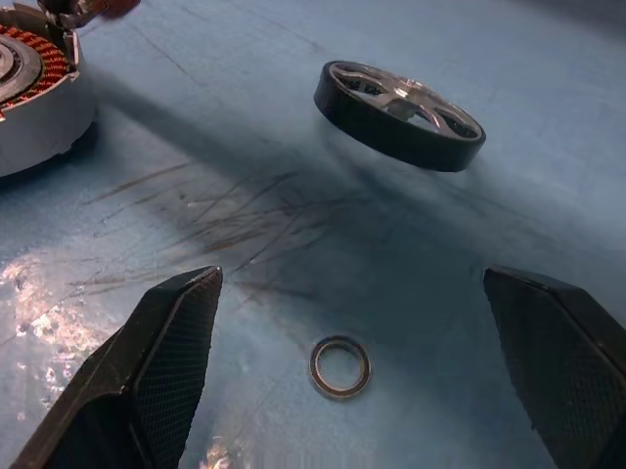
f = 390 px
deeper of pixel (530, 344) and pixel (280, 277) = pixel (280, 277)
pixel (159, 75) distance from lens (cm) = 20.6
estimated depth of pixel (563, 148) (cm) = 23.5
